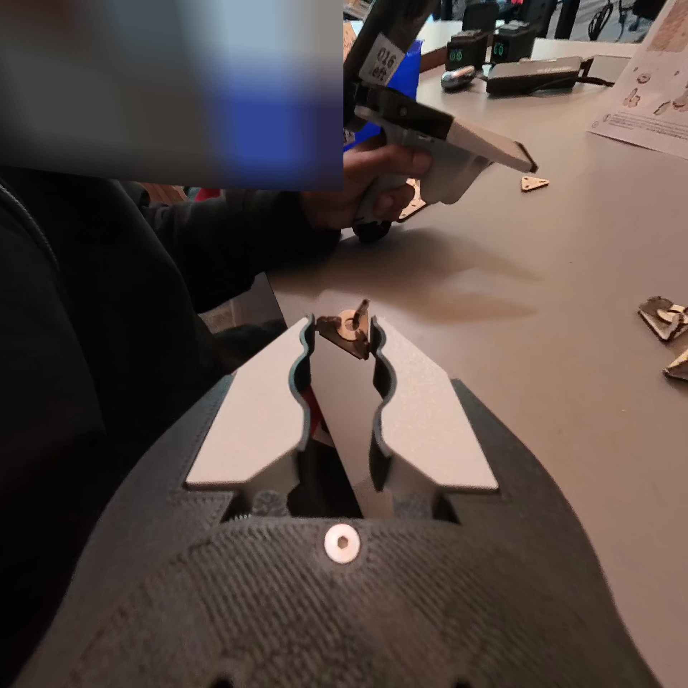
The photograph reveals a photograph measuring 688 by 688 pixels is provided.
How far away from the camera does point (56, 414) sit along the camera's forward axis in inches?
5.59

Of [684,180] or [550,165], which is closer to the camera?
[684,180]

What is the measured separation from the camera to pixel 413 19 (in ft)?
0.764

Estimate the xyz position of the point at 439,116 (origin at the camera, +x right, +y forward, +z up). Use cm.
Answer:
(6.9, 20.9, 16.5)

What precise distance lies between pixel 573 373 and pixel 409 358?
6.27 inches

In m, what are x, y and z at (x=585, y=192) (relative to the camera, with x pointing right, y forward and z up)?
(0.251, 0.300, 0.157)

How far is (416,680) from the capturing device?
3.7cm

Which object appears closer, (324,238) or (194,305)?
(324,238)

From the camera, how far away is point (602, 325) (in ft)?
0.685

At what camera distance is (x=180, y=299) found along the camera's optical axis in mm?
232

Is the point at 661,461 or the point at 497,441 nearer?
the point at 497,441

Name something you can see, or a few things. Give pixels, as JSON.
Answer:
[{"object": "cable", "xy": [599, 82]}]

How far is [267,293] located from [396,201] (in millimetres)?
505

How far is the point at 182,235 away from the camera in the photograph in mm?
323

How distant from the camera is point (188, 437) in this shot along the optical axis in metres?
0.073

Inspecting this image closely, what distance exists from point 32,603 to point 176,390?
117 mm

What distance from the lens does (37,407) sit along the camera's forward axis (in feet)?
0.447

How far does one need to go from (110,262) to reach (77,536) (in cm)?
16.7
